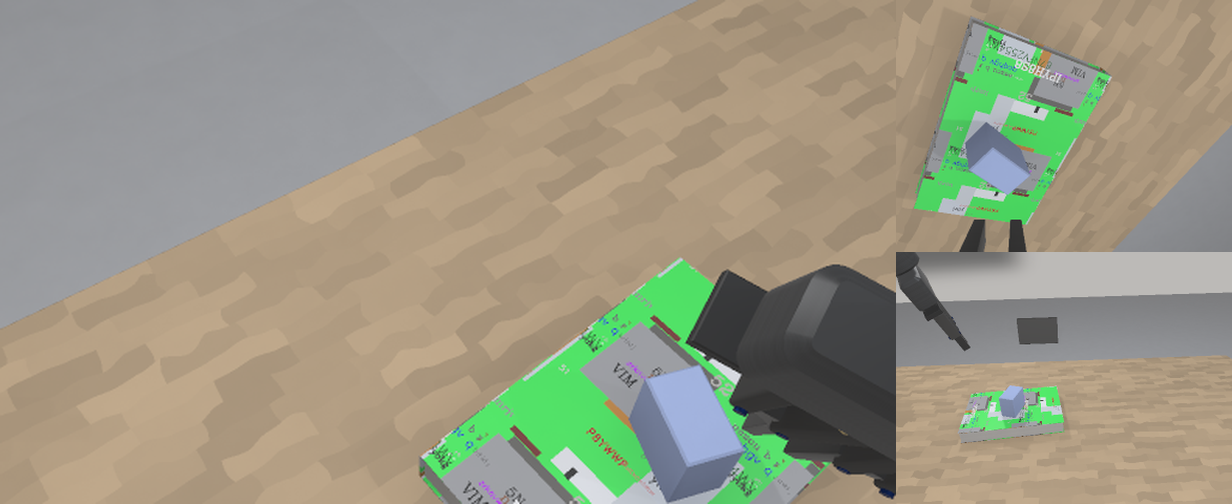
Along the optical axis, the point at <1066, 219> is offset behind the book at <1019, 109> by one hundred fifty millimetres.
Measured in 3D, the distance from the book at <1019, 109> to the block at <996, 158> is sixty-three millimetres.
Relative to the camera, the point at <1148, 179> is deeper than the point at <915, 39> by two hundred two millimetres.
